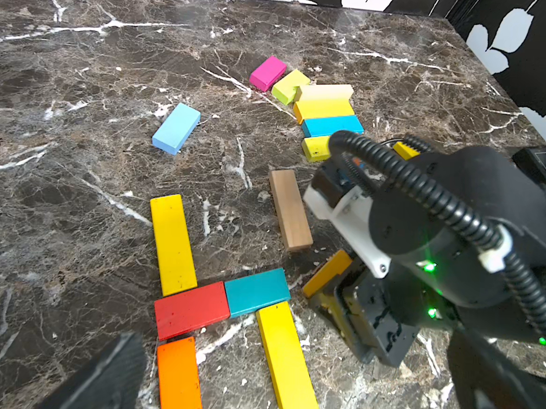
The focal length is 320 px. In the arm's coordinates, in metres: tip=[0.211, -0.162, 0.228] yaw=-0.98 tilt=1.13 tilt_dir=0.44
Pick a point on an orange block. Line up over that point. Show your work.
Orange block: pixel (181, 393)
Where the gripper would land: (212, 388)
Gap right in the image ≈ -0.024 m
Gap up in the image ≈ -0.004 m
Image right, in the arm's axes = (cos(yaw), sin(yaw)) = (cos(-0.98), sin(-0.98)) = (0.557, -0.830)
Image up, in the arm's axes = (-sin(yaw), cos(yaw)) = (0.830, 0.557)
Move = gap right × image right + gap up × image up = -0.024 × (0.557, -0.830) + (-0.004) × (0.830, 0.557) = (-0.017, 0.018) m
Target = tip + move = (0.211, -0.162) + (-0.017, 0.018) = (0.194, -0.144) m
Distance to move = √((-0.017)² + 0.018²) = 0.025 m
Lined up before moving (within 0.02 m)? 0.025 ≥ 0.02, so no
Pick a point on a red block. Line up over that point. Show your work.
Red block: pixel (191, 310)
Where the gripper would land: (212, 388)
Gap right in the image ≈ -0.028 m
Gap up in the image ≈ 0.052 m
Image right, in the arm's axes = (cos(yaw), sin(yaw)) = (cos(-0.98), sin(-0.98)) = (0.557, -0.830)
Image up, in the arm's axes = (-sin(yaw), cos(yaw)) = (0.830, 0.557)
Move = gap right × image right + gap up × image up = -0.028 × (0.557, -0.830) + 0.052 × (0.830, 0.557) = (0.028, 0.052) m
Target = tip + move = (0.211, -0.162) + (0.028, 0.052) = (0.239, -0.110) m
Distance to move = √(0.028² + 0.052²) = 0.059 m
Lined up before moving (within 0.02 m)? 0.059 ≥ 0.02, so no
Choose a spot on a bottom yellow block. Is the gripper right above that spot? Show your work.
Bottom yellow block: pixel (287, 366)
Where the gripper would land: (212, 388)
Gap right in the image ≈ 0.061 m
Gap up in the image ≈ 0.015 m
Image right, in the arm's axes = (cos(yaw), sin(yaw)) = (cos(-0.98), sin(-0.98)) = (0.557, -0.830)
Image up, in the arm's axes = (-sin(yaw), cos(yaw)) = (0.830, 0.557)
Move = gap right × image right + gap up × image up = 0.061 × (0.557, -0.830) + 0.015 × (0.830, 0.557) = (0.046, -0.042) m
Target = tip + move = (0.211, -0.162) + (0.046, -0.042) = (0.257, -0.204) m
Distance to move = √(0.046² + (-0.042)²) = 0.062 m
Lined up (within 0.02 m)? 0.062 ≥ 0.02, so no
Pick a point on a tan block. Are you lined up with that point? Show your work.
Tan block: pixel (290, 210)
Where the gripper would land: (212, 388)
Gap right in the image ≈ 0.061 m
Gap up in the image ≈ 0.158 m
Image right, in the arm's axes = (cos(yaw), sin(yaw)) = (cos(-0.98), sin(-0.98)) = (0.557, -0.830)
Image up, in the arm's axes = (-sin(yaw), cos(yaw)) = (0.830, 0.557)
Move = gap right × image right + gap up × image up = 0.061 × (0.557, -0.830) + 0.158 × (0.830, 0.557) = (0.165, 0.037) m
Target = tip + move = (0.211, -0.162) + (0.165, 0.037) = (0.376, -0.125) m
Distance to move = √(0.165² + 0.037²) = 0.169 m
Lined up (within 0.02 m)? 0.169 ≥ 0.02, so no
